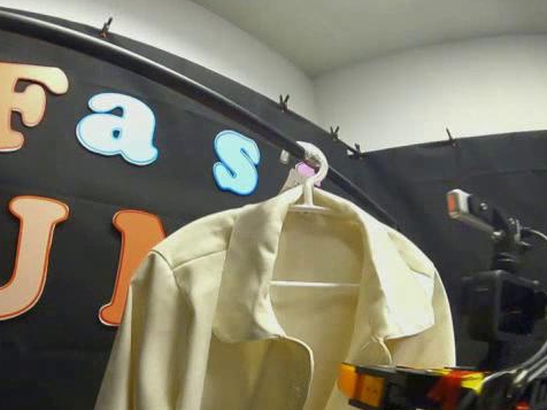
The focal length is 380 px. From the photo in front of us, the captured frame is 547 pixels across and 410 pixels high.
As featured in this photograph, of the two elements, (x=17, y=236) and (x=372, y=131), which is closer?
(x=17, y=236)

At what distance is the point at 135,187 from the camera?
0.871 meters

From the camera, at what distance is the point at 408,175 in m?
1.491

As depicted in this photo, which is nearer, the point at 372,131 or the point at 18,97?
the point at 18,97

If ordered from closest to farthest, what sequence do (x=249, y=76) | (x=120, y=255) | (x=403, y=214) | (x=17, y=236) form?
(x=17, y=236) < (x=120, y=255) < (x=403, y=214) < (x=249, y=76)

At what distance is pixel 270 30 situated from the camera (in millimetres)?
2067

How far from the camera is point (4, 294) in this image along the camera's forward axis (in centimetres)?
57.4

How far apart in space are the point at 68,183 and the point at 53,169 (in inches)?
2.09

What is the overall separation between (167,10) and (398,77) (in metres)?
1.396

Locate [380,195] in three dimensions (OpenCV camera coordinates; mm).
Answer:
(462, -62, 1533)

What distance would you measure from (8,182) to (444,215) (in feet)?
4.694

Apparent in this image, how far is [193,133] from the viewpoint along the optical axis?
1030mm

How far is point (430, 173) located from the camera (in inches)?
56.54

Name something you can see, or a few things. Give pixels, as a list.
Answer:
- black rail (102, 48)
- cream shirt (240, 381)

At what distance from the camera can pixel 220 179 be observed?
3.380 feet

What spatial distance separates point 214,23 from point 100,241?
1583 millimetres

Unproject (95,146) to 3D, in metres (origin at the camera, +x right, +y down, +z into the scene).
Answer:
(-0.423, -0.182, 0.832)

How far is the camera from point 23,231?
64.7cm
